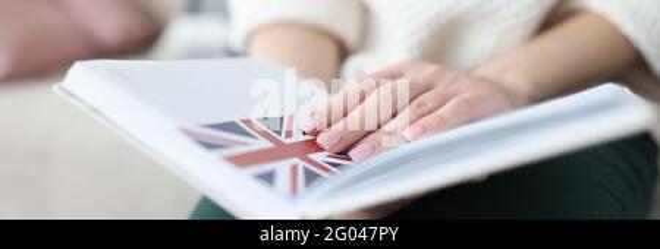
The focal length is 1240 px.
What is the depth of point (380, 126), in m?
0.981
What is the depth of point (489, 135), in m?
0.830
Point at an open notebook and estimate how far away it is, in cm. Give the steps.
Position in the image: (289, 155)
Edges: (56, 90), (650, 125)
Size in pixels = √((650 - 56)² + (125 - 90)²) = 595 px
Actual size ≈ 40.0 cm
Depth = focal length × actual size / size in pixels = 1240 × 40.0 / 595 = 83.4 cm
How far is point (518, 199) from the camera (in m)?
1.064
